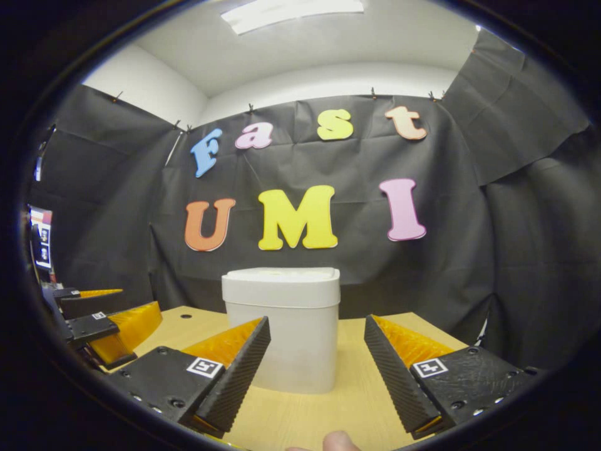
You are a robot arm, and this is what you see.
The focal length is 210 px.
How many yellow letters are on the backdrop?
There are two yellow letters.
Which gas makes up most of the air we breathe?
Nitrogen
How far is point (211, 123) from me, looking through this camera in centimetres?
118.3 cm.
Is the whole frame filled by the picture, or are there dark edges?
The corners and edges are black, as the wide-angle lens leaves a rounded view.
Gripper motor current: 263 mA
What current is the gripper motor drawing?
263 mA
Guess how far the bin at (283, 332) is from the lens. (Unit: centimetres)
27.9 cm.
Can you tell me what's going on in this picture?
A pair of black and orange gripper fingers faces a white lidded container on a wooden table, with colourful letters spelling "Fast UMI" on a black backdrop behind it.
